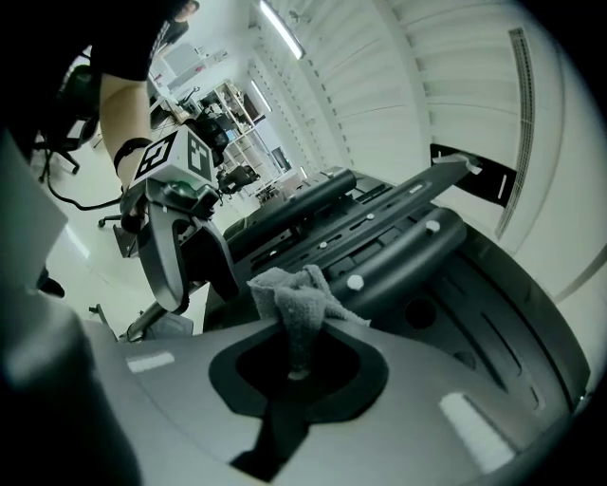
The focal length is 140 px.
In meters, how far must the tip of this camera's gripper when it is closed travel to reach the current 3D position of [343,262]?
0.11

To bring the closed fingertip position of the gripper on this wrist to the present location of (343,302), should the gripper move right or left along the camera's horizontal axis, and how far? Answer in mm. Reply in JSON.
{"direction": "right", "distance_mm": 39}

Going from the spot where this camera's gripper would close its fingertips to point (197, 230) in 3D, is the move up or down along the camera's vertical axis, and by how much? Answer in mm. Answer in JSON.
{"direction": "up", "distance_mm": 68}

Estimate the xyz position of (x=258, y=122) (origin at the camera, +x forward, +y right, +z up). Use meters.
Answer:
(4.032, -1.603, 4.193)

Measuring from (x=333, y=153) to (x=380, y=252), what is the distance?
11.964 ft

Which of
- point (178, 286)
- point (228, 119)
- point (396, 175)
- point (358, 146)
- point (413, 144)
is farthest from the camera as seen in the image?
point (228, 119)

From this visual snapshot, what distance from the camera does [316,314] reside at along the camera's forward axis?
0.08 m

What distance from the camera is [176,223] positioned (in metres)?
0.11

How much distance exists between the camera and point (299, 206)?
0.28 m

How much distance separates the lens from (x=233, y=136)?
3.69m

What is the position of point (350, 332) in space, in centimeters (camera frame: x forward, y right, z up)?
(7.0, 2.6, -5.0)

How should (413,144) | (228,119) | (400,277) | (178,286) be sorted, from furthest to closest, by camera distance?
(228,119) → (413,144) → (400,277) → (178,286)

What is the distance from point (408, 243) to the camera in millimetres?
116

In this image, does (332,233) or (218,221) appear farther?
(218,221)

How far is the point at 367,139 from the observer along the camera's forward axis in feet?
5.98

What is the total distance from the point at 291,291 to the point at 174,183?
14.8cm

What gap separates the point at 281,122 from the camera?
4041 millimetres

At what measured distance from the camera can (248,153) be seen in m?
4.50

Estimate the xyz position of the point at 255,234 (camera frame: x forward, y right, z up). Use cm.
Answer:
(27.9, -9.8, 1.6)

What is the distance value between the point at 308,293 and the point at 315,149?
4.58 meters

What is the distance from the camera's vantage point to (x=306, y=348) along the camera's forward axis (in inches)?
3.47

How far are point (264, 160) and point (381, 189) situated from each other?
562.0 cm

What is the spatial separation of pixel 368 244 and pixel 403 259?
0.08 m

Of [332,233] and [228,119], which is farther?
[228,119]

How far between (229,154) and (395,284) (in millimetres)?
5810

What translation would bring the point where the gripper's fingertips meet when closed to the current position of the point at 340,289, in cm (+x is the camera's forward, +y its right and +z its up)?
(0.9, 3.8, 1.3)

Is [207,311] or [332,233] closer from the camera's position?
[332,233]
